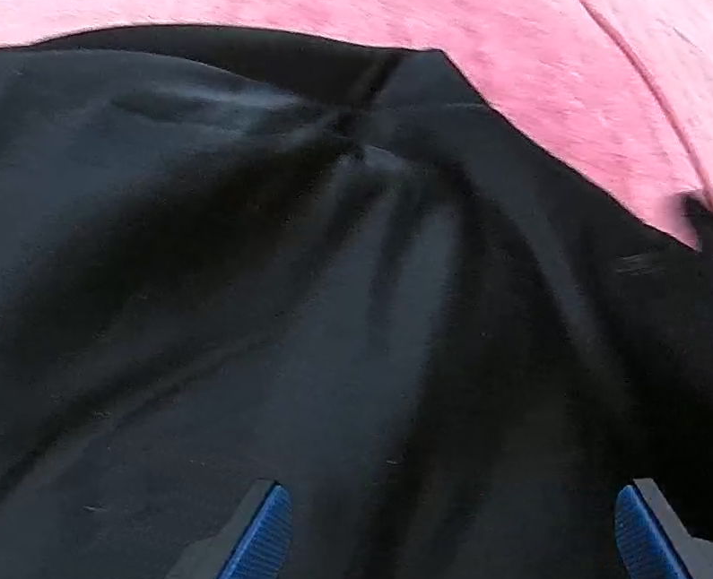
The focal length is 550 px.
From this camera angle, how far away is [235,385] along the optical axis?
0.144m

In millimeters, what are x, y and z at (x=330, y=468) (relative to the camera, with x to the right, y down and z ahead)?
(-8, 47, 142)

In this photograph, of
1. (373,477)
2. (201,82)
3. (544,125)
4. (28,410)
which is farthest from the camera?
(544,125)

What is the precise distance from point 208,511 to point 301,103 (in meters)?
0.144

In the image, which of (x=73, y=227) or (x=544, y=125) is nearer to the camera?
(x=73, y=227)

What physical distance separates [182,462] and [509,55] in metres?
0.280

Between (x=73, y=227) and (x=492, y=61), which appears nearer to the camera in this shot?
(x=73, y=227)

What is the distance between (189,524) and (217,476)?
0.58 inches

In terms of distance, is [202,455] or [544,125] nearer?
[202,455]

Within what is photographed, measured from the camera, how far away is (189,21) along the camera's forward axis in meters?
0.215

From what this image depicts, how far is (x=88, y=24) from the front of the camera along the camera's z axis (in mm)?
201

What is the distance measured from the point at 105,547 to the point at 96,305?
61 millimetres

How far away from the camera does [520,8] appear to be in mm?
338

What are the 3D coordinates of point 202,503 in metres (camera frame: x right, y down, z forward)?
(-0.040, 0.052, 0.127)

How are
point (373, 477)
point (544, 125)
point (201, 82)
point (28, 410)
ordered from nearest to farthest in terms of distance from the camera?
1. point (28, 410)
2. point (373, 477)
3. point (201, 82)
4. point (544, 125)

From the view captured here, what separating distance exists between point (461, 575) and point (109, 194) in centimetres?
14.8

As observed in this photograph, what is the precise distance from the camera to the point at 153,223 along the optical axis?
0.488 ft

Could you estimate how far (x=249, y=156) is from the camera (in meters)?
0.172

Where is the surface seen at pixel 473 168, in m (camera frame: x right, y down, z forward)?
(0.046, -0.049, 0.214)

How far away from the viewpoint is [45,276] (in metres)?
0.127

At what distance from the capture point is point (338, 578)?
13.1cm

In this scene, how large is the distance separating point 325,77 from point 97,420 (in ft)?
0.495

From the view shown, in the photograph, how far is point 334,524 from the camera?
5.37 inches
